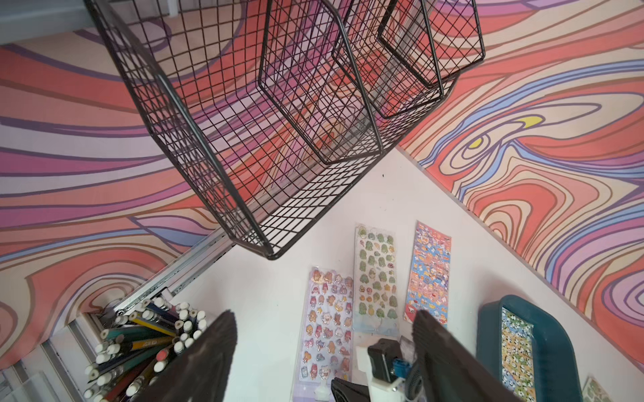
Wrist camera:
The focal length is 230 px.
1. Estimate the distance from the camera to point column 302, row 60.
The depth is 31.3 cm.
2. What is the depth value of point column 447, row 117?
That's 56.5 cm.
3. Is it point column 587, row 59 or point column 511, row 131 that's closer to the camera?
Point column 587, row 59 is closer.
4. For this image, determine the depth of point column 243, row 274.
It's 41.0 cm away.
5. what is distance of point column 194, row 243 to the camera
Close to 42.6 cm.
